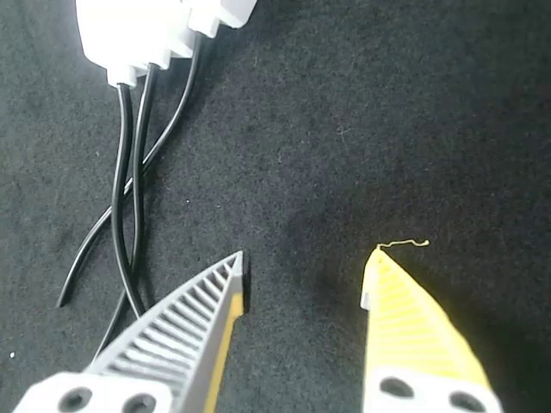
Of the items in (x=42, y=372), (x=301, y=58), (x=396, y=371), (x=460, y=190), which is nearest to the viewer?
(x=396, y=371)

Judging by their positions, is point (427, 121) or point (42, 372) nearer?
point (427, 121)

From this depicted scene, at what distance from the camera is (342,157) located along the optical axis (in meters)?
0.144

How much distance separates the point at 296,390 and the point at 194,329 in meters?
0.071

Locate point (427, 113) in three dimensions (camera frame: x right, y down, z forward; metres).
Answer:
(0.056, -0.031, 0.136)

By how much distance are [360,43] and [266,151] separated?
0.053 meters

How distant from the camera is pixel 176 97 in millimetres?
170

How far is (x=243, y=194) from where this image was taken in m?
0.155

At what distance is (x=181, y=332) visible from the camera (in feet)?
0.287

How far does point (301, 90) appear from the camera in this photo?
0.152 m

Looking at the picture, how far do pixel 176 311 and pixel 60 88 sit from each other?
151mm

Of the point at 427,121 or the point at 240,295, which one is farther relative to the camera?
the point at 427,121

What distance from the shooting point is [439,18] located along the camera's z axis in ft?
0.451

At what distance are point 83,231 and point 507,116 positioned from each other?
0.575 ft

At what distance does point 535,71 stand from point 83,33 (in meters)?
0.164

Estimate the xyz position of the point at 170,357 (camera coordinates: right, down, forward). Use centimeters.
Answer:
(-2.0, 3.2, 8.1)

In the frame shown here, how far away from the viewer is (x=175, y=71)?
171 millimetres

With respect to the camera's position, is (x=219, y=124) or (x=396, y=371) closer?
(x=396, y=371)

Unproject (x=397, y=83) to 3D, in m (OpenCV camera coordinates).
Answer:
(0.047, -0.042, 0.140)

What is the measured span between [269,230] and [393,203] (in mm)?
46

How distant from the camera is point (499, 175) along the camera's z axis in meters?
0.127

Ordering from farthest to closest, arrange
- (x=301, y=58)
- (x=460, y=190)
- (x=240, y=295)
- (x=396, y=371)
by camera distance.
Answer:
(x=301, y=58)
(x=460, y=190)
(x=240, y=295)
(x=396, y=371)

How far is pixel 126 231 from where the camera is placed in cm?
17.1
